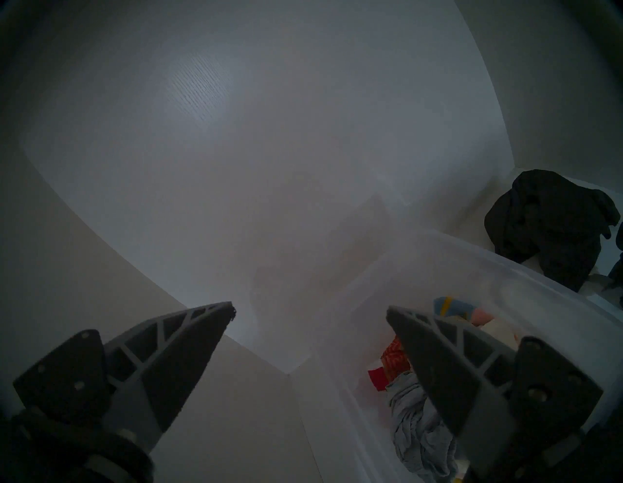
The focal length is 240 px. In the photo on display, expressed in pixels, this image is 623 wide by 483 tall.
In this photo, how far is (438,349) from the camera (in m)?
0.073

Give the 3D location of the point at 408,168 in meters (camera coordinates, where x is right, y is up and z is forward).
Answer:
(0.235, 0.172, 0.547)

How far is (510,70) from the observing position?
1.508 feet

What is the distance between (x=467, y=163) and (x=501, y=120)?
19.0 centimetres

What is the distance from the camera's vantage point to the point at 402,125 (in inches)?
19.89

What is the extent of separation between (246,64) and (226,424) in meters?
0.599

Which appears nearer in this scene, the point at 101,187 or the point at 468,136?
the point at 101,187

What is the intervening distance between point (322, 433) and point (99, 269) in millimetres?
545

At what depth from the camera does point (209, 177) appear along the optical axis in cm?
42.0

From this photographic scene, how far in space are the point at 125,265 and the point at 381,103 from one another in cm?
60.3

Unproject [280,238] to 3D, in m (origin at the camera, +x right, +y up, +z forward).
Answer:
(-0.063, 0.004, 0.507)

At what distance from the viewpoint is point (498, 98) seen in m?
0.556

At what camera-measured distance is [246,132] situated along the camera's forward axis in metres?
0.415

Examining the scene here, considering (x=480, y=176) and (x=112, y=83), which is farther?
(x=480, y=176)

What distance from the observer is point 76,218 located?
347 millimetres

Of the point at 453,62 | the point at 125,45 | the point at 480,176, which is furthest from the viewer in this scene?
the point at 480,176

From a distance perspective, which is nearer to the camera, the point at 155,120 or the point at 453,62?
the point at 155,120

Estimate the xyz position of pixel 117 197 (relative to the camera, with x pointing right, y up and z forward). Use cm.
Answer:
(-34.1, 7.7, 37.7)

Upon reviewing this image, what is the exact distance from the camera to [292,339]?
2.010 feet

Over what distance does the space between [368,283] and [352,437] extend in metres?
0.355

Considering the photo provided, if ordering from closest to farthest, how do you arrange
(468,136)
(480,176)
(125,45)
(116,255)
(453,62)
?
1. (125,45)
2. (116,255)
3. (453,62)
4. (468,136)
5. (480,176)

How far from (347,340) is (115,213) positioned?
1.966ft

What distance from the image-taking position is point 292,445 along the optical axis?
0.420 metres
